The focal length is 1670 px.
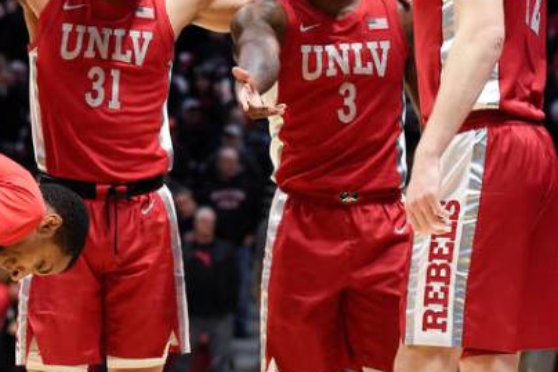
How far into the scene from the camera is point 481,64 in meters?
4.50

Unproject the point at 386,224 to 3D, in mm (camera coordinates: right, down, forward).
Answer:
(342, 124, 5426)

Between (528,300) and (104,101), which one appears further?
(104,101)

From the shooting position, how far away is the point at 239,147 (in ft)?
50.6

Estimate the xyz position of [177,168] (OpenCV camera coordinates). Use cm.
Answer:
(-97, -17, 1604)

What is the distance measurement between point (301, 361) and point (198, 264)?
26.7ft

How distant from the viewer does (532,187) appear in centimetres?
465

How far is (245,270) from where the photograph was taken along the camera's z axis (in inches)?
594

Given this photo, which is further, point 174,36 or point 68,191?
point 174,36

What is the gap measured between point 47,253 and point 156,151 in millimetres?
1007

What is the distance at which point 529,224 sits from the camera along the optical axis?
464cm

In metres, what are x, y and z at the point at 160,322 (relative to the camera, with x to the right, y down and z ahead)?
(-0.38, 0.44, 5.42)

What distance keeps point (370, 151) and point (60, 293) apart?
1107 mm

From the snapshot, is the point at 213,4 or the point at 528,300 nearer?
the point at 528,300

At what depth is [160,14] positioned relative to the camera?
5.58 m

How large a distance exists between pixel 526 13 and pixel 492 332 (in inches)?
36.0

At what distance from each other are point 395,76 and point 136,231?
0.99 meters

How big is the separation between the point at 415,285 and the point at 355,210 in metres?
0.84

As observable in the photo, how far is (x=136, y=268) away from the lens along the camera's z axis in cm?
540

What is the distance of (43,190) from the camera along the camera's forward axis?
473cm

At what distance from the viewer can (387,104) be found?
5.52 m
